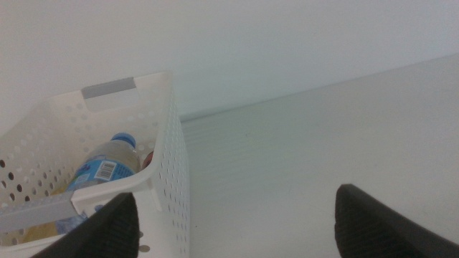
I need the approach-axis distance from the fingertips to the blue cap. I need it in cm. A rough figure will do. 33 centimetres more.
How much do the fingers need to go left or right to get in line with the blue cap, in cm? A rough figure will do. Approximately 15 centimetres to the left.
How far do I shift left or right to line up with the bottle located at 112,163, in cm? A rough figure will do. Just about 13 centimetres to the left.
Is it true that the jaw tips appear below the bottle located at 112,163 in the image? Yes.
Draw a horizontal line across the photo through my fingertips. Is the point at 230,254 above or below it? The point at 230,254 appears below the fingertips in the photo.
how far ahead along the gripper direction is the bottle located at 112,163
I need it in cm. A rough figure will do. Close to 22 centimetres.
